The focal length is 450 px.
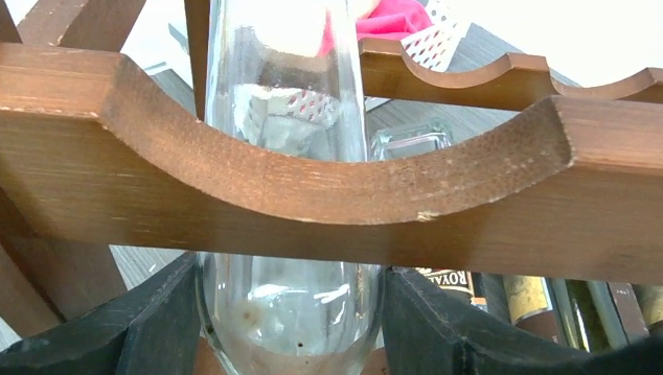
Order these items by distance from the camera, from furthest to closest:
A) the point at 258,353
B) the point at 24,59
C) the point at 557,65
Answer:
the point at 557,65, the point at 258,353, the point at 24,59

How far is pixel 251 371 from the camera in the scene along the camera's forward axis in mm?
115

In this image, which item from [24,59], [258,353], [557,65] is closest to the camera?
[24,59]

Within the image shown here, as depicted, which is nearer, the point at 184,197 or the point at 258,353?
the point at 184,197

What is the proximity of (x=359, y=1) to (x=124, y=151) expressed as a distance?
39.3 cm

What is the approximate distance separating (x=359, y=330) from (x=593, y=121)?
74 mm

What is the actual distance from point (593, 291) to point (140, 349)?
281 mm

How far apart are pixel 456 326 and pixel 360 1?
1.279ft

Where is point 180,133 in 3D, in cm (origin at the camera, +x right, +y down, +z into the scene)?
(-2.6, -0.9, 7.8)

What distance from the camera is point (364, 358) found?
12.4 cm

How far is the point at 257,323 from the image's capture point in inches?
4.47

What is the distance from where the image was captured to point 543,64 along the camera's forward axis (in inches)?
12.04

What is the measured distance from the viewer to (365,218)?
0.08 m

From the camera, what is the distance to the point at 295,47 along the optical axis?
14.5 cm

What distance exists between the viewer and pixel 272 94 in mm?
138

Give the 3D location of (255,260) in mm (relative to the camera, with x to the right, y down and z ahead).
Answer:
(-20, 19, 118)

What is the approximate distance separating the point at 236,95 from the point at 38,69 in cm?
7.6

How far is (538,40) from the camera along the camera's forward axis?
0.62 meters

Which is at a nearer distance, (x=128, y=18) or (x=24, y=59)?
(x=24, y=59)

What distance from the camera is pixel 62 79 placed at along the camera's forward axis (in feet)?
0.22

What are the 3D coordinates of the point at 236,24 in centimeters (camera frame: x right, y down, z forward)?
(-3.1, -5.4, 14.9)

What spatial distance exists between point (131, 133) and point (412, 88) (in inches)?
10.44

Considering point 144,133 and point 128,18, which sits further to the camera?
point 128,18
